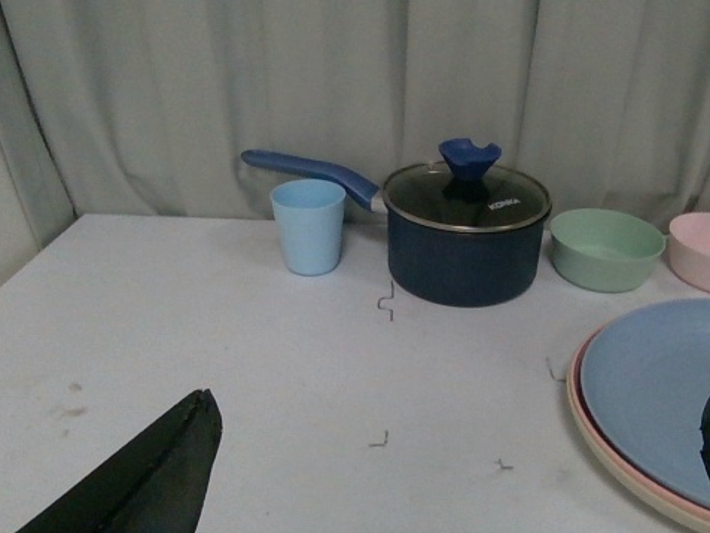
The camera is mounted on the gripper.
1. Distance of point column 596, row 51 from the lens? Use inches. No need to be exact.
Around 22 inches.
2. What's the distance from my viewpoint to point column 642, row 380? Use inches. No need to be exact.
Around 18 inches.
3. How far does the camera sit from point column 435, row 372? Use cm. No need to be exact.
Around 49 centimeters.
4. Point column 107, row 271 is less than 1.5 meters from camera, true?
Yes.
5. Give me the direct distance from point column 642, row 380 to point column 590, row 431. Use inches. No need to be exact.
Around 4 inches.
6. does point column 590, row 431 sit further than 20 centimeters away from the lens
Yes.
